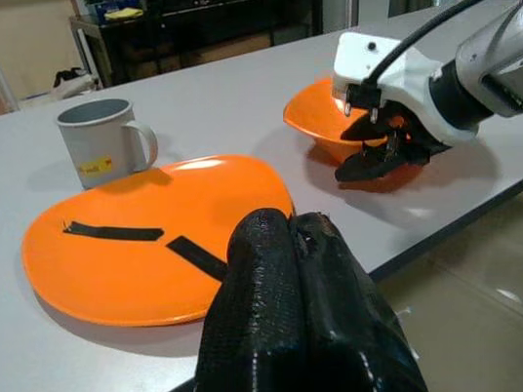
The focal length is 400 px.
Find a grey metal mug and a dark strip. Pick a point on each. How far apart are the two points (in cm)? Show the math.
Grey metal mug: at (100, 130), depth ≈ 38.7 cm
Dark strip: at (148, 234), depth ≈ 34.7 cm
Offset across the image ≈ 11.4 cm
Depth offset = 38.7 - 34.7 = 4.0 cm
Distance = √(offset across the image² + depth offset²) = √(11.4² + 4.0²) = 12.1 cm
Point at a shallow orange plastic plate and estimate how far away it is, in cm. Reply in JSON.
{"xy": [107, 281], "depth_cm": 29.8}
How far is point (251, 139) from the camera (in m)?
0.499
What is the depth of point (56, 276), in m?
0.298
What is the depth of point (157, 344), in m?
0.254
